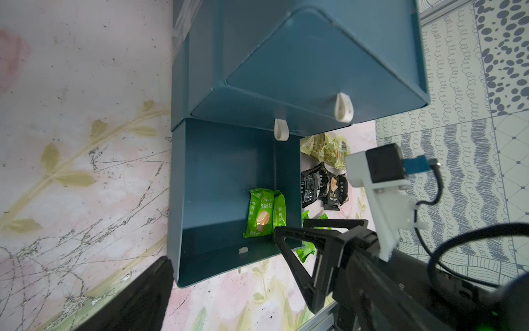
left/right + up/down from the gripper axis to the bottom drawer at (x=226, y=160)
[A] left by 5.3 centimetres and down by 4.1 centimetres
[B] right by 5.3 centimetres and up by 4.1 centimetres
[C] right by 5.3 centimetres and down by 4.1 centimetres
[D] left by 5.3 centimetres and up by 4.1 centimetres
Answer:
[A]
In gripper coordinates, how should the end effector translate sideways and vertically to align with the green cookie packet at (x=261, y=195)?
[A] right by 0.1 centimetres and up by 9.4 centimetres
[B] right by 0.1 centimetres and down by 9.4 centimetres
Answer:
[B]
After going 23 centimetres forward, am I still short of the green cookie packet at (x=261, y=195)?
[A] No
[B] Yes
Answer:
[A]
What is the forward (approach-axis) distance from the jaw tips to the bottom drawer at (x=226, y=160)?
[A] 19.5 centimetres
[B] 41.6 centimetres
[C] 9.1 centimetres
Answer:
[A]
